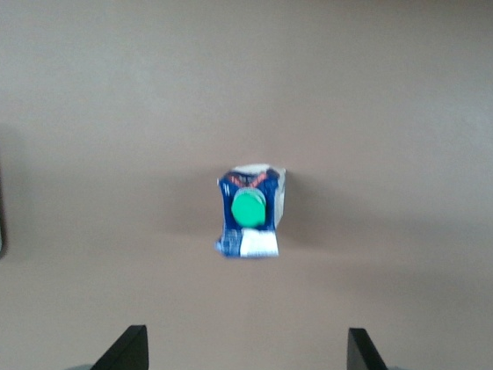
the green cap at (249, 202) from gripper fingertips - 165 mm.
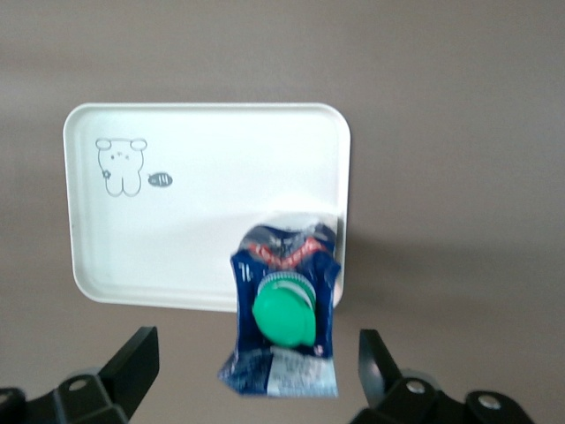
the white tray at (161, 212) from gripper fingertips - 250 mm.
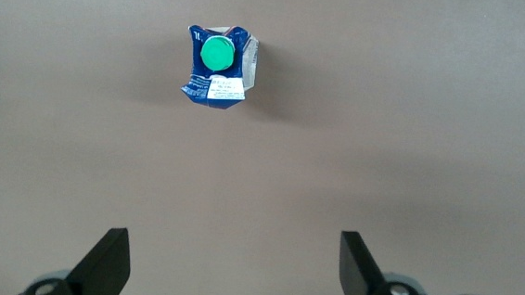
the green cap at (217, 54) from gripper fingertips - 214 mm.
